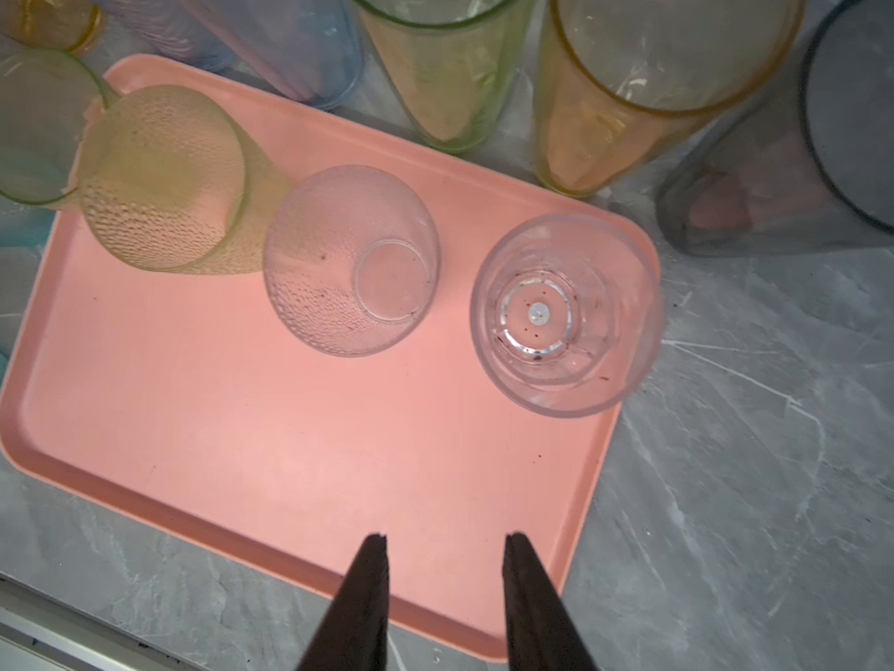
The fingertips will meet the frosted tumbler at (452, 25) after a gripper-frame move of 0.002 m to the left, 0.104 m up and 0.106 m forward.
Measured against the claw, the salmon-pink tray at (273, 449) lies left.
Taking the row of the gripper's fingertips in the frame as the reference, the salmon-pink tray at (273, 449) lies above it.
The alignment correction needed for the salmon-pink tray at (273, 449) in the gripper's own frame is 0.122 m to the left and 0.114 m down.
